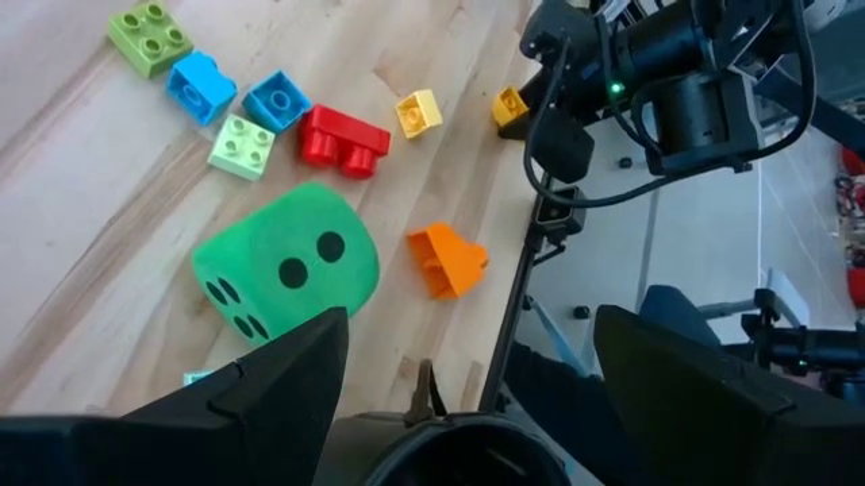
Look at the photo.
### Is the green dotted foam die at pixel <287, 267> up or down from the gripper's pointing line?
Down.

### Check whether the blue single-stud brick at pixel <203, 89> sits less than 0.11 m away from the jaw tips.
No.

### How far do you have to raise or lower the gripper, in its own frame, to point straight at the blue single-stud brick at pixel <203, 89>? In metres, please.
Up by 0.055 m.

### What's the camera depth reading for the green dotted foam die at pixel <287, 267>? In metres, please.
About 0.230 m.

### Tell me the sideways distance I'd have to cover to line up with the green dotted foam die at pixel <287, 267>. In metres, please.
Left by 0.089 m.

